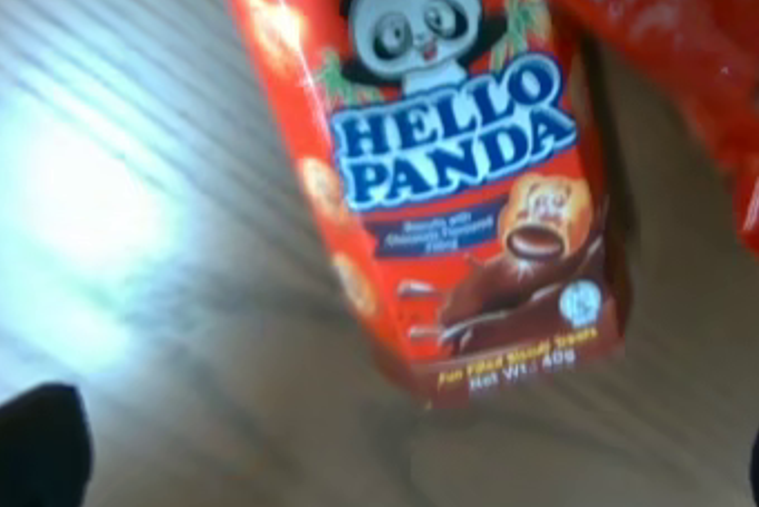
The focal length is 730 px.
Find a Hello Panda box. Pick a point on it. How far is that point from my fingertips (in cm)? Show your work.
Where the fingertips would meet: pixel (409, 425), depth ≈ 9.5 cm
Hello Panda box: pixel (414, 54), depth ≈ 16.4 cm
Forward = object depth − fingertip depth = 16.4 − 9.5 = 6.9 cm
Right of the fingertips ≈ 0.0 cm
Down from the fingertips ≈ -5.9 cm
Total distance = √(forward² + right² + down²) = √(6.9² + 0.0² + (-5.9)²) = 9.1 cm
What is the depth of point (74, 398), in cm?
9.5
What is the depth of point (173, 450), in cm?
24.7
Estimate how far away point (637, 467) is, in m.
0.271
